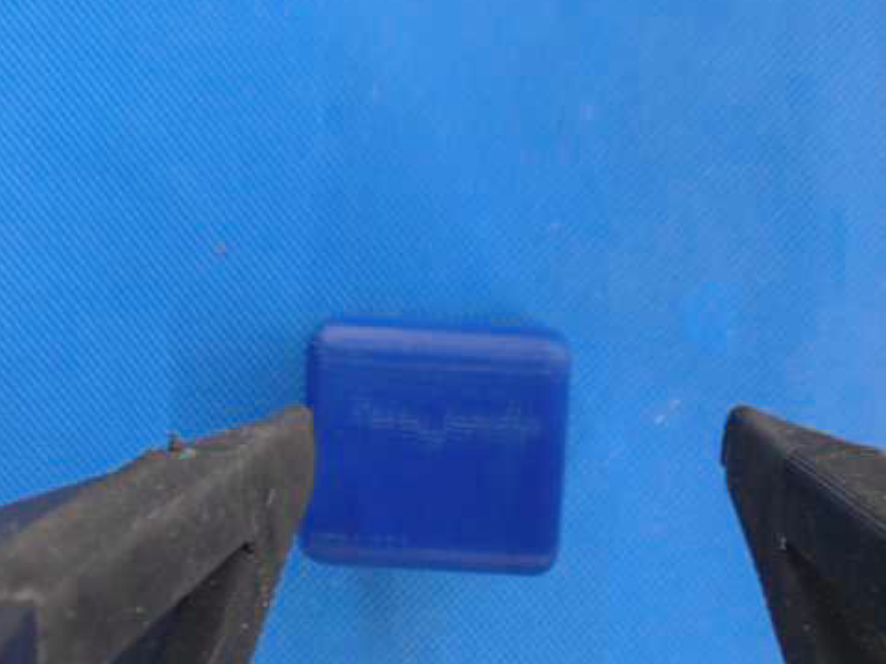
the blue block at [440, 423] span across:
0.035 m
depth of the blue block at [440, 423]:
0.168 m
